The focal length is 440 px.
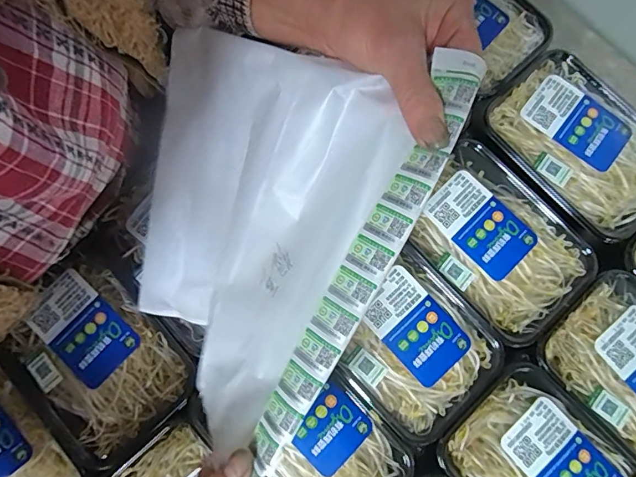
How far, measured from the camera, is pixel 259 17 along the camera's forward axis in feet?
0.953

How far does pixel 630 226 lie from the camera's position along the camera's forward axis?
0.414m

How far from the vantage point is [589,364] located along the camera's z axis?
392 millimetres

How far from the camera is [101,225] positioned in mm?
431

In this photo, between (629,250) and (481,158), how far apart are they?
16.6 centimetres

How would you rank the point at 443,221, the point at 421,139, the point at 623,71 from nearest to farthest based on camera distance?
the point at 421,139 < the point at 443,221 < the point at 623,71

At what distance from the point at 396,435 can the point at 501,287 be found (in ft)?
0.542

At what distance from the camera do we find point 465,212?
41.4 cm

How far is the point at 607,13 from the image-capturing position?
60.5cm

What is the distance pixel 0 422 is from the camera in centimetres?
39.6

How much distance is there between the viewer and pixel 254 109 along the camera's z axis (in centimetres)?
29.7

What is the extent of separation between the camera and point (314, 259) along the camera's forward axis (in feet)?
0.872

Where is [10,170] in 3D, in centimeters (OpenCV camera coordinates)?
(-13.0, -2.9, 19.1)

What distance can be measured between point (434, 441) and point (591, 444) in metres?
0.137

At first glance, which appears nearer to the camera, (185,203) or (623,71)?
(185,203)

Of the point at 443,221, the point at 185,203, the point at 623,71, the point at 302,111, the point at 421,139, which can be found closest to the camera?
the point at 421,139

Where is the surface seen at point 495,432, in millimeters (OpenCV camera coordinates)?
(159, 174, 387)

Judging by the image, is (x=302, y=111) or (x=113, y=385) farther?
(x=113, y=385)

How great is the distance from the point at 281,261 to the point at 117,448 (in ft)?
0.837

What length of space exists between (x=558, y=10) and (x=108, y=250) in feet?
1.975

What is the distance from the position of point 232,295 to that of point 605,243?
35.3 centimetres

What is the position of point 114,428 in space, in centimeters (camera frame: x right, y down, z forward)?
(-18.3, 17.1, 40.6)

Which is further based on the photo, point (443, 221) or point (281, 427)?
point (443, 221)
